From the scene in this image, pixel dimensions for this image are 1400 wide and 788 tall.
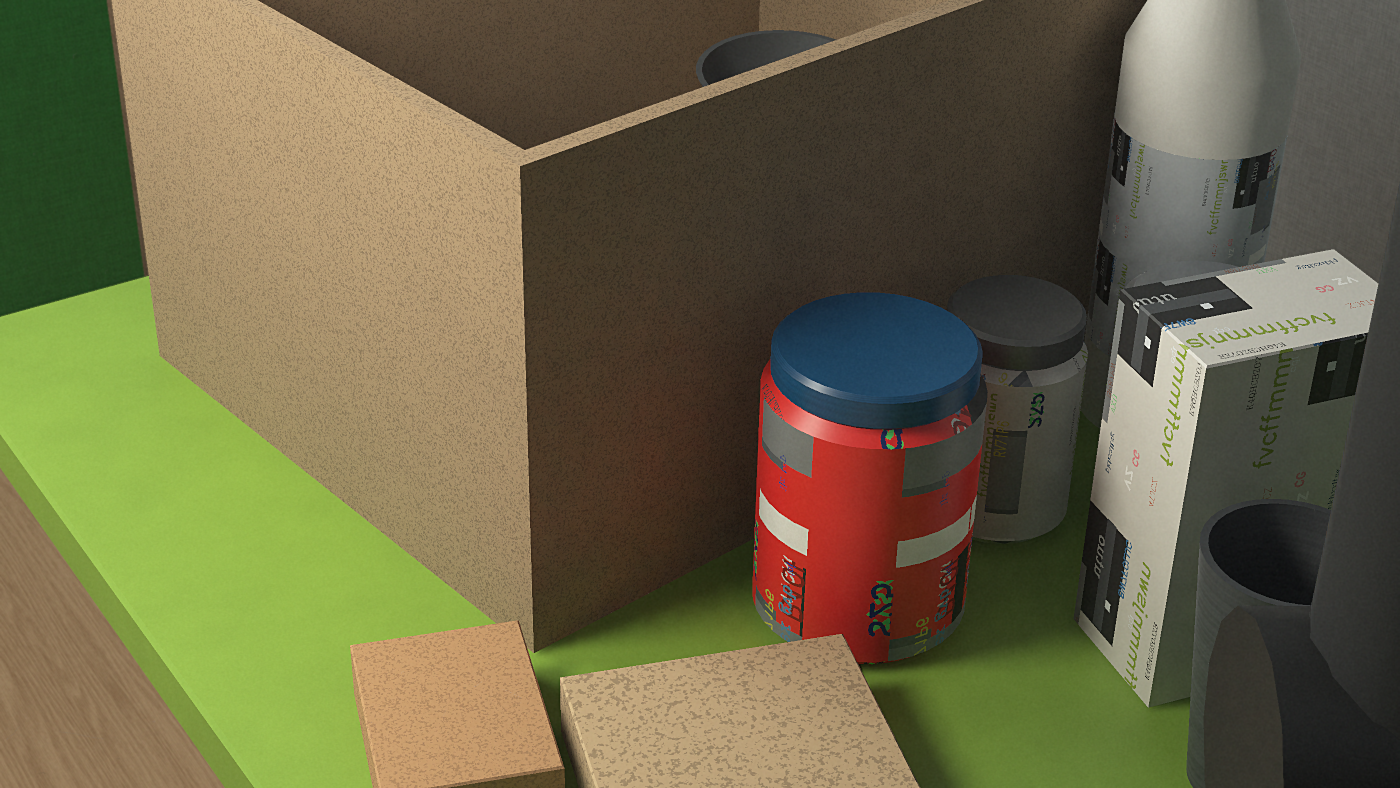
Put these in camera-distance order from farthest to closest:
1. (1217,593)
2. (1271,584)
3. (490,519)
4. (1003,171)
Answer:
(1003,171), (490,519), (1271,584), (1217,593)

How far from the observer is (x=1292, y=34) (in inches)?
36.62

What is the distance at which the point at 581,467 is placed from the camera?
0.851 m

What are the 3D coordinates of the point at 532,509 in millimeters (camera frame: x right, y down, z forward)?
(-65, 45, 842)

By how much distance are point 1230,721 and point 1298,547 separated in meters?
0.171

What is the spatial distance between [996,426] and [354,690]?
0.286m

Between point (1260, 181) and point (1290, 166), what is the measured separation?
1.388 feet

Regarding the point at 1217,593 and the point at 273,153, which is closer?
the point at 1217,593

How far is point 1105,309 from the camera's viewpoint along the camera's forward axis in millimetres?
1000

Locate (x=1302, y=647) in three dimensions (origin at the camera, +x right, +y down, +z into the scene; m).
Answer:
(0.170, 0.071, 0.610)

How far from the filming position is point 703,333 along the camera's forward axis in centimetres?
86.7

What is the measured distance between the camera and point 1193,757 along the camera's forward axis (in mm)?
813

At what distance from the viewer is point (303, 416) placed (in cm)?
96.7

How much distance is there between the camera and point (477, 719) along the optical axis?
805mm

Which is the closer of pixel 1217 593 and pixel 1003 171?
pixel 1217 593

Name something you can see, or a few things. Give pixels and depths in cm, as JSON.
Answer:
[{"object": "jar", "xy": [868, 474], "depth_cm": 82.0}]

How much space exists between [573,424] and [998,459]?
194mm

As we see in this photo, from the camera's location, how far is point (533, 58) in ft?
3.733
